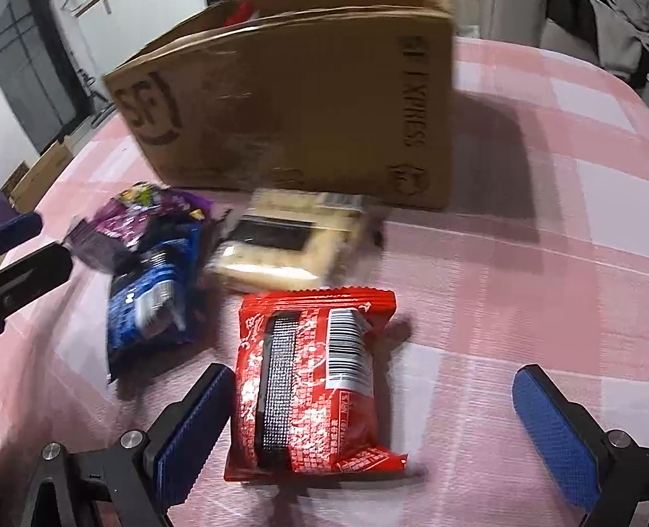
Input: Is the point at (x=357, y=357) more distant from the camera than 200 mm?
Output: no
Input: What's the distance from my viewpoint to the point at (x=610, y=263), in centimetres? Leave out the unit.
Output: 14.0
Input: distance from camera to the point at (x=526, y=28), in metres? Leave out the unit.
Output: 0.899
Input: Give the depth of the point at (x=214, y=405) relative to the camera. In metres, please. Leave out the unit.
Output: 0.099
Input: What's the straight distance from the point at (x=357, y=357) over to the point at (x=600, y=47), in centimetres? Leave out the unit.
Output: 145.0
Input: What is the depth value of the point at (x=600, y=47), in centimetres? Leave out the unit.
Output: 73.3
